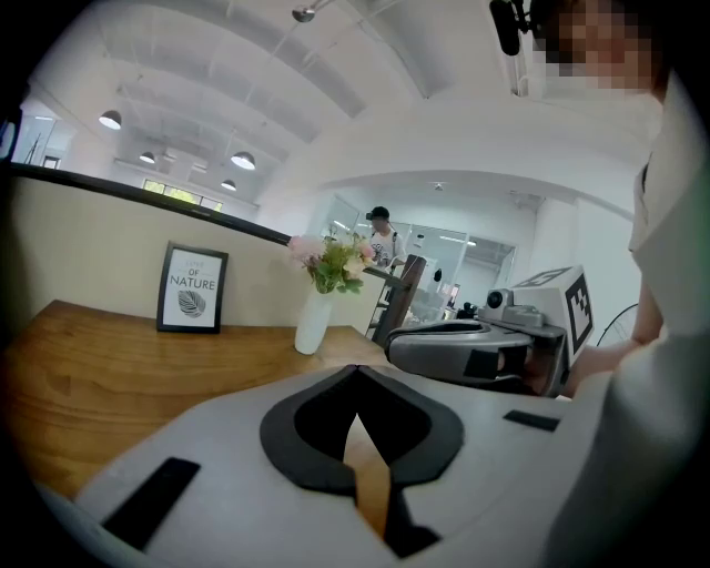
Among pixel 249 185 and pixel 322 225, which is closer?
pixel 322 225

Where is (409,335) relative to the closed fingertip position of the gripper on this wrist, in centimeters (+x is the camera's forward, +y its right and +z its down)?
(0.6, 3.1, -1.5)

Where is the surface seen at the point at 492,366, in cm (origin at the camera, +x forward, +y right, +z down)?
(8.5, 8.8, 5.4)

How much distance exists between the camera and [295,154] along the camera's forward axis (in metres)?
3.45

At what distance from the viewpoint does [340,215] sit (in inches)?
138.89

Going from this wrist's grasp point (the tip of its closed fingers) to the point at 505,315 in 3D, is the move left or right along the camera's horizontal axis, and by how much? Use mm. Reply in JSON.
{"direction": "right", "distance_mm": 127}

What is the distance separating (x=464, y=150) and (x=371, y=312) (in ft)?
5.55

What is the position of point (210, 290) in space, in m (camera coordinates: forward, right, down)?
(0.327, -0.351, 0.017)

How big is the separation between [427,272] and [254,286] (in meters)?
3.27

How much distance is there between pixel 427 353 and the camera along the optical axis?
0.10 meters

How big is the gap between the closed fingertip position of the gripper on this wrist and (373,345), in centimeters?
54.3

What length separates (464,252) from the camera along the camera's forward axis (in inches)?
109.95

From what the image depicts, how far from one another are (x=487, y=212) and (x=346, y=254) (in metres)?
3.38

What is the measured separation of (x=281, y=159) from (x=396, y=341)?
5.30 meters

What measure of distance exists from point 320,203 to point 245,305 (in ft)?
10.34

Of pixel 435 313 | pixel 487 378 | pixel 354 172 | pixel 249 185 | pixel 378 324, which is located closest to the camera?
pixel 487 378

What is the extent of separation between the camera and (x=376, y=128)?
6.221 ft

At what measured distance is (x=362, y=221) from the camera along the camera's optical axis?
3.84 metres

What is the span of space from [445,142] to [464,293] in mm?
3694

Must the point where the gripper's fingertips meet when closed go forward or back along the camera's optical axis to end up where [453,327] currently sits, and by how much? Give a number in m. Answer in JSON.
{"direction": "forward", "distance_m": 0.029}

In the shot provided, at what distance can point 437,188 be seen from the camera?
2.56 m

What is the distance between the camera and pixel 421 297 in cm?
324.0

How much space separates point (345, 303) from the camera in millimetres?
750

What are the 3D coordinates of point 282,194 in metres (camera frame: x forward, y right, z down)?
(3.476, -1.739, -2.074)

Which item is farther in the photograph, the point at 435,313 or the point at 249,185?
the point at 249,185

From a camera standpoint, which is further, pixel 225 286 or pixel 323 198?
pixel 323 198

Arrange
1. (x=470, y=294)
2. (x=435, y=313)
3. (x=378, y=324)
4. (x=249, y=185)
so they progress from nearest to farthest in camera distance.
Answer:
(x=378, y=324) → (x=435, y=313) → (x=470, y=294) → (x=249, y=185)
